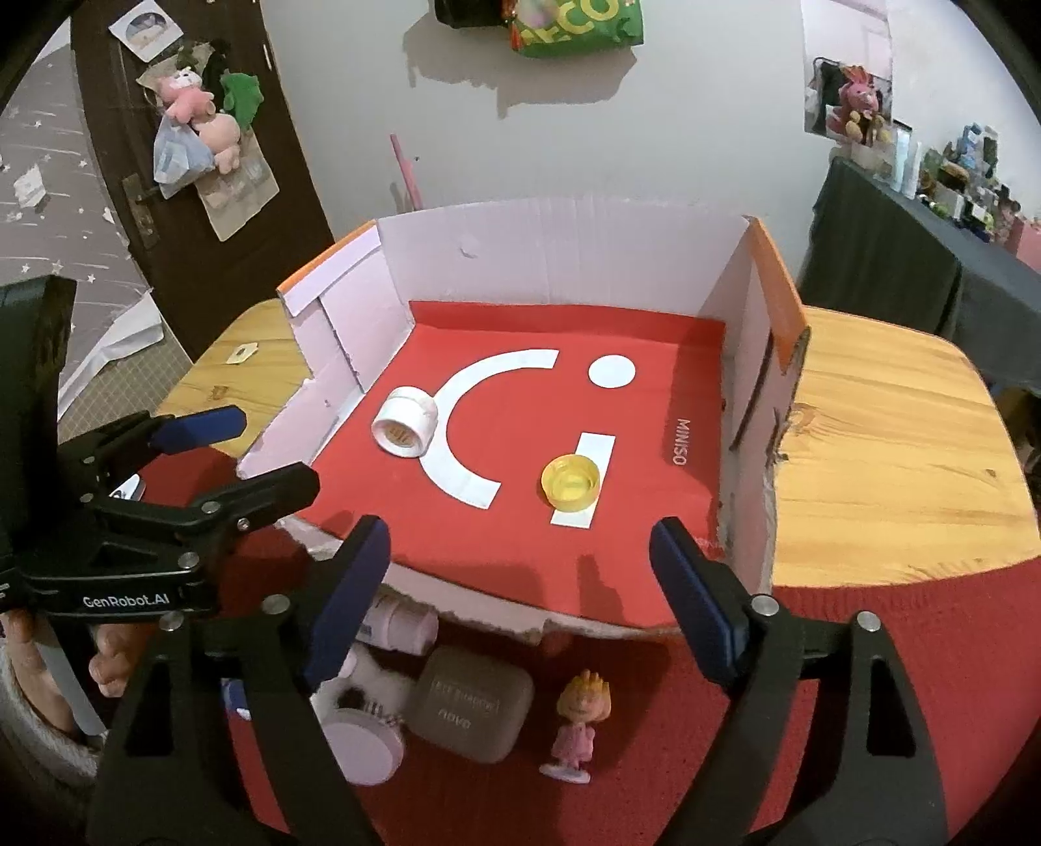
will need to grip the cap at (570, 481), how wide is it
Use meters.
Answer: Around 0.03 m
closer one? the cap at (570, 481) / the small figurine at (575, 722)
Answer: The small figurine
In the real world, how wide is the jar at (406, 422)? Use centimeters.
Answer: Around 4 cm
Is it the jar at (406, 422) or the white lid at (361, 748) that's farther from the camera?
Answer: The jar
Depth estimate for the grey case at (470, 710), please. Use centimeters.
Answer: Around 13 cm
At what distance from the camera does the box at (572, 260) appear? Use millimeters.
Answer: Around 256 mm
